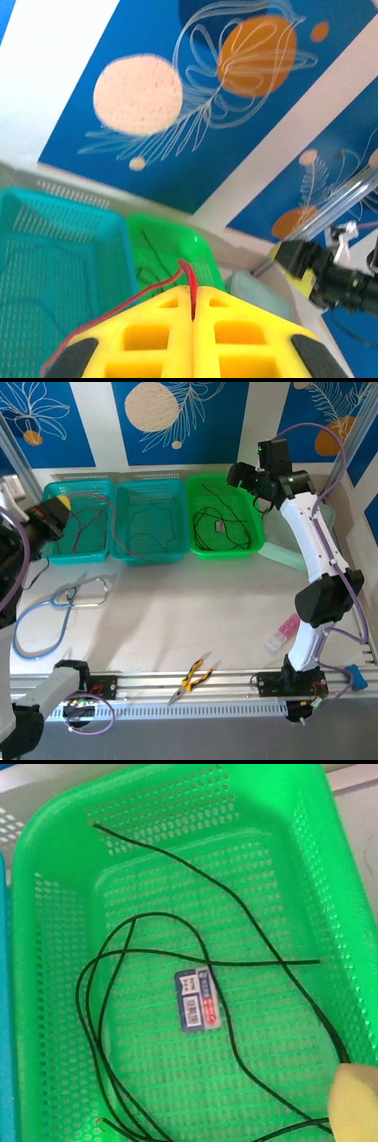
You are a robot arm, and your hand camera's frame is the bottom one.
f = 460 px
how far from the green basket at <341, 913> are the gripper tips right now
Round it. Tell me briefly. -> The green basket at <341, 913> is 25 cm away.
